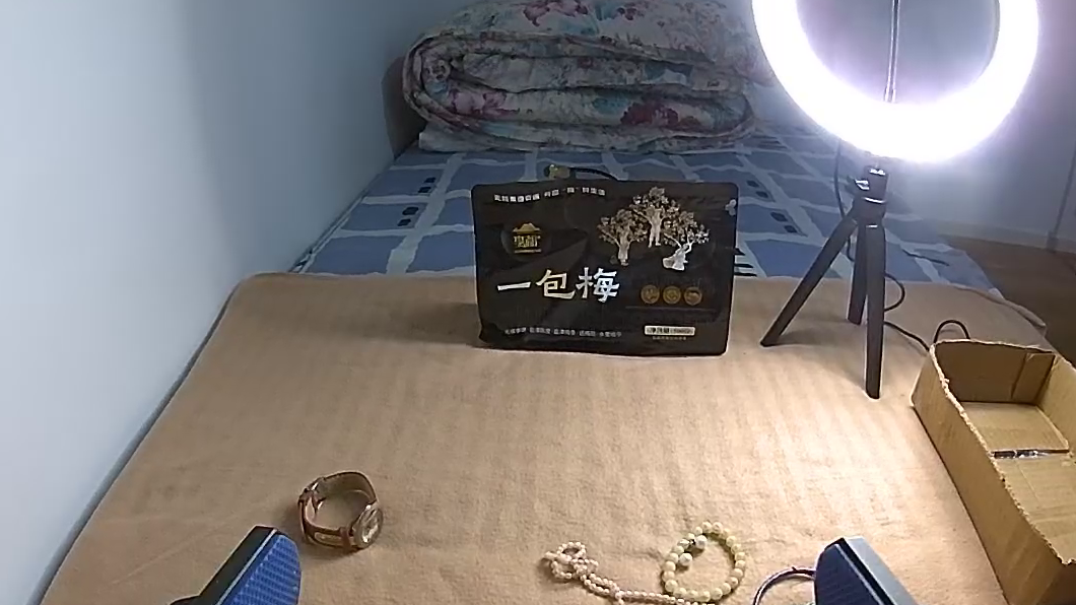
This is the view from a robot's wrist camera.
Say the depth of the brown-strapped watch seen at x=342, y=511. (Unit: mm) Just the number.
411
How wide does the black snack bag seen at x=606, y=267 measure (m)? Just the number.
0.162
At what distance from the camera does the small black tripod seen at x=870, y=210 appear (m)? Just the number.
0.499
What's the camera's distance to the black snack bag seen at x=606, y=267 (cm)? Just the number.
56.4
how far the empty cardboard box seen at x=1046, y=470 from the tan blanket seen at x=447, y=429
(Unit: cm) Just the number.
52.3
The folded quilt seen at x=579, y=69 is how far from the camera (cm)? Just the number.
113.7
